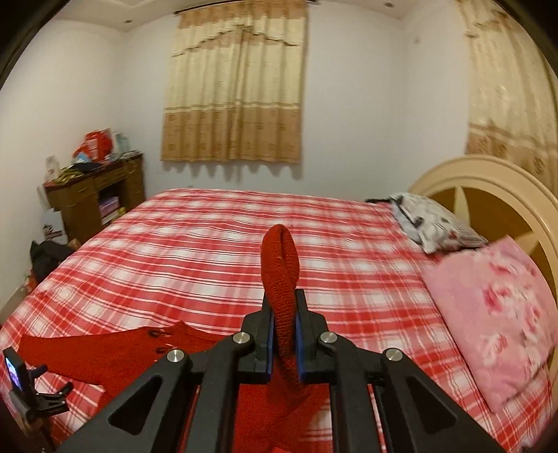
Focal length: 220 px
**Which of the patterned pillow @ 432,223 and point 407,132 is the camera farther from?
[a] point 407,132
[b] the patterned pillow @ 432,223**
[a] point 407,132

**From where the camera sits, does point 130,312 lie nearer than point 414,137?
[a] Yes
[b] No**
[a] Yes

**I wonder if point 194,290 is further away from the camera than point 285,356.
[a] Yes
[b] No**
[a] Yes

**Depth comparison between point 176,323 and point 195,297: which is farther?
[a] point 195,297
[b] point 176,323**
[a] point 195,297

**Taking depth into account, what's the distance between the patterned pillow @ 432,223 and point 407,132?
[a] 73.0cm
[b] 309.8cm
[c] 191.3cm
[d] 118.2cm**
[d] 118.2cm

